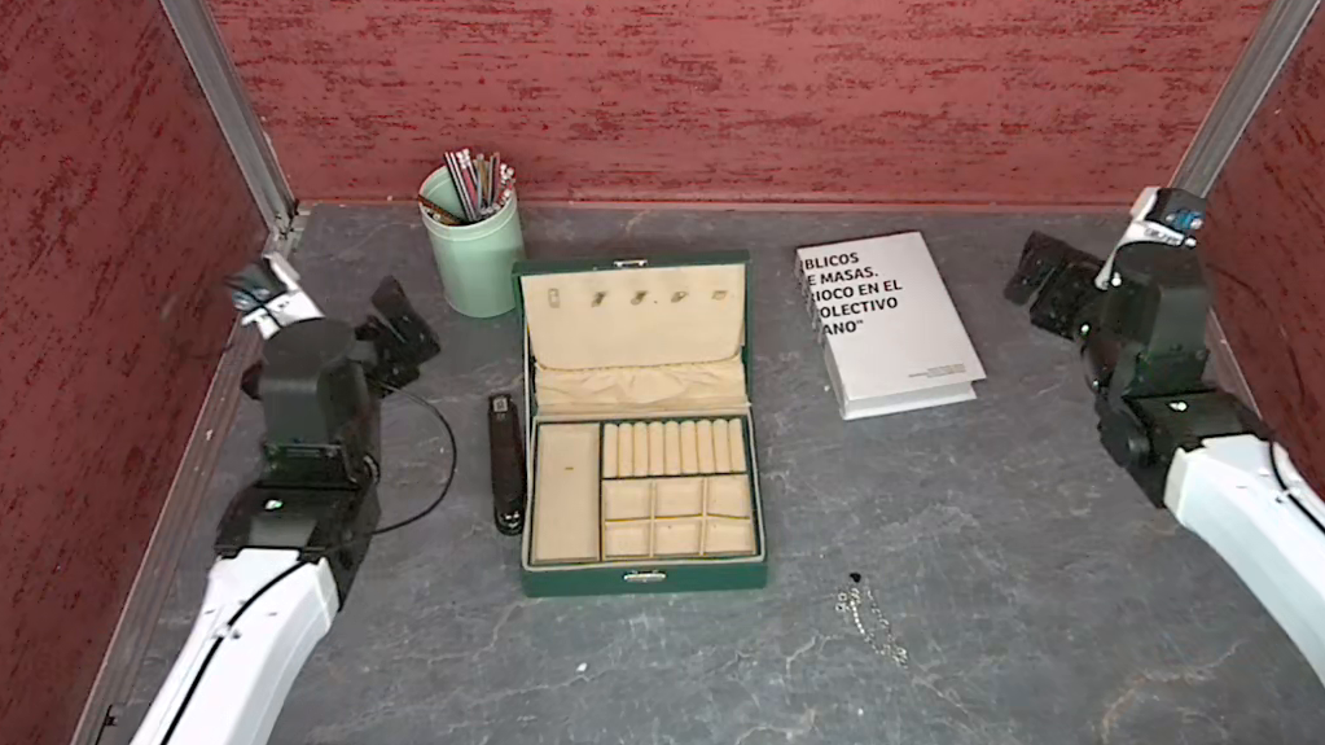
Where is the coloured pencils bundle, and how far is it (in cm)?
(482, 183), 105.7 cm
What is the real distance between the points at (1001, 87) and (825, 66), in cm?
21.9
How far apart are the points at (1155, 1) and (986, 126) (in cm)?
22.7
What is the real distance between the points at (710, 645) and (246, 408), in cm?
57.5
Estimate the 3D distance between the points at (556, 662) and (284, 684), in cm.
38.2
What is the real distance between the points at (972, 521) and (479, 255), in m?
0.596
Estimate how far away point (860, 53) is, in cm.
108.7
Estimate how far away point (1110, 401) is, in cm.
65.0
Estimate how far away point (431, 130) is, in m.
1.178
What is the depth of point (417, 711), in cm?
83.8
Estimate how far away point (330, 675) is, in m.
0.855
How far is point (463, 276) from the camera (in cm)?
104.8
